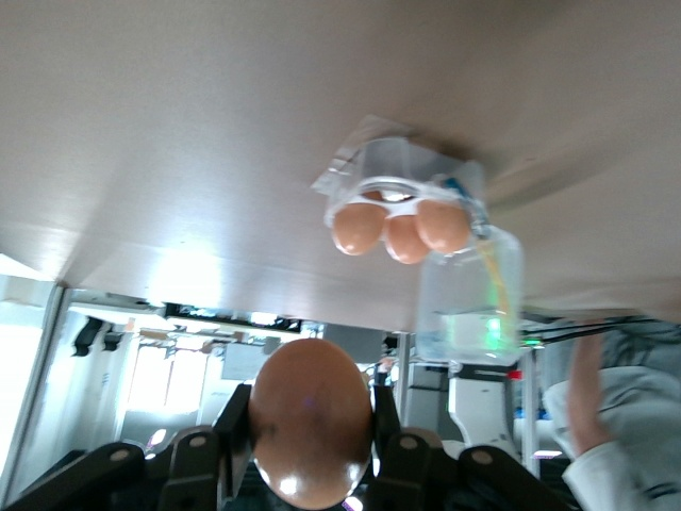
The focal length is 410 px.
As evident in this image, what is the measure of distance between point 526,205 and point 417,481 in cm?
30.4

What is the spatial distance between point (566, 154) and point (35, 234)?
0.722 metres

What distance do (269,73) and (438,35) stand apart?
0.298 ft

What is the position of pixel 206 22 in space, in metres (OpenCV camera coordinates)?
(-0.064, -0.109, 0.191)

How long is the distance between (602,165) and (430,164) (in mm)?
116

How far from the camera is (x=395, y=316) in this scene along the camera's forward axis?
1144 mm

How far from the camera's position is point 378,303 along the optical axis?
950 mm

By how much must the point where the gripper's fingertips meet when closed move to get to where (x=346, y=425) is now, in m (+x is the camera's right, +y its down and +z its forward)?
(0.012, -0.006, -0.032)

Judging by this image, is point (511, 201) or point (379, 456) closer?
point (379, 456)

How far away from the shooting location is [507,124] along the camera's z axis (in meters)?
0.242

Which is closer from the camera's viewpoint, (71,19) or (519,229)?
(71,19)

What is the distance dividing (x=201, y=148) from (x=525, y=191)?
0.830 ft

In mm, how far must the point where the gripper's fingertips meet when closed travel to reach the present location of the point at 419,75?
167

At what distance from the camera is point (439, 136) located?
0.263 metres

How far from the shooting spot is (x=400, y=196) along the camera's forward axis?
0.963 ft

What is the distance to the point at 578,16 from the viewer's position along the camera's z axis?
167 mm

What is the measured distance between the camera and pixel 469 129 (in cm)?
25.2

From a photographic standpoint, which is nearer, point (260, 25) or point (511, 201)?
point (260, 25)

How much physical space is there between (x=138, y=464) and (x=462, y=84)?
0.213m

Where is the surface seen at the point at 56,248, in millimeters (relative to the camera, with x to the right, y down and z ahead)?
(-500, -15, 713)

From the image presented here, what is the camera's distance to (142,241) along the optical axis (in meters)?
0.602

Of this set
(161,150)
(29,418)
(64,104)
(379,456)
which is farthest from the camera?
(29,418)

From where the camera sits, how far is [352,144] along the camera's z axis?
28.3 cm

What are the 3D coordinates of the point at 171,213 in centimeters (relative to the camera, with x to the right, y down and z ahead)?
(-19.5, -5.0, 46.8)

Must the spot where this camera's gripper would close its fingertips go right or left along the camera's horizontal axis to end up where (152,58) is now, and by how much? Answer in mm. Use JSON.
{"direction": "left", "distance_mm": 91}

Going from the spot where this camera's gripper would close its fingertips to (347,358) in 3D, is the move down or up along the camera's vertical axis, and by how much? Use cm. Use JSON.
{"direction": "up", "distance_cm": 2.3}

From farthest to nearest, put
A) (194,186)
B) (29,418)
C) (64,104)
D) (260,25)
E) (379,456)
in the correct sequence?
(29,418) > (194,186) > (64,104) > (260,25) > (379,456)
